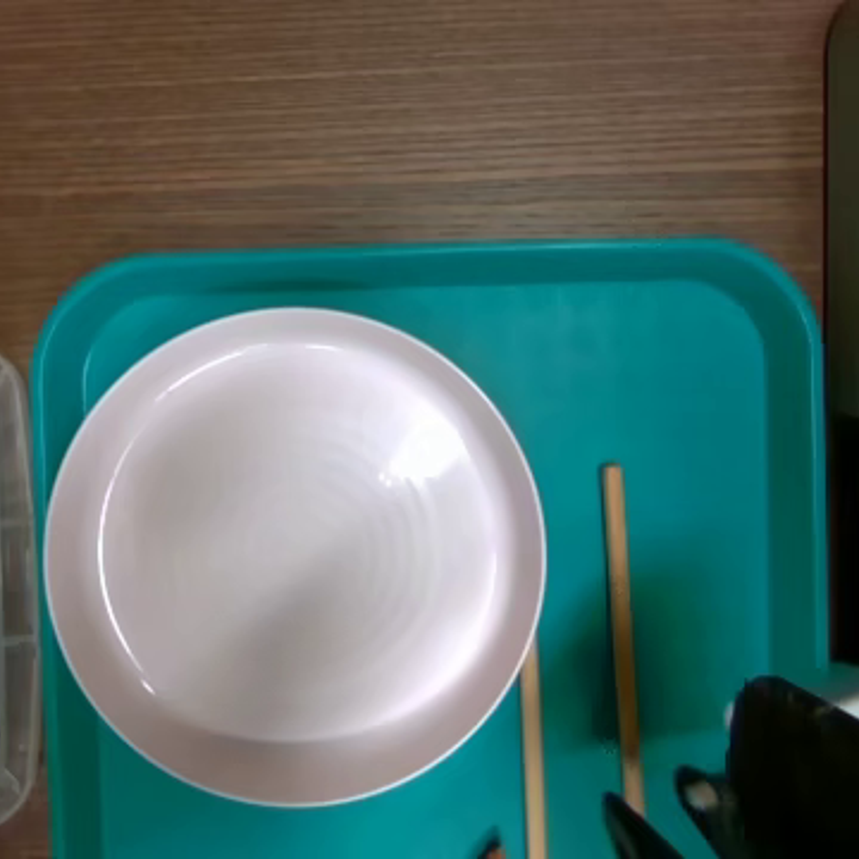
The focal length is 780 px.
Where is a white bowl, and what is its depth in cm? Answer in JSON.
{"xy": [297, 526], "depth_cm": 30.5}
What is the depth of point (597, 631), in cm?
31.0
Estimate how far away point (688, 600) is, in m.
0.311
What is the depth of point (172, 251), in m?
0.307
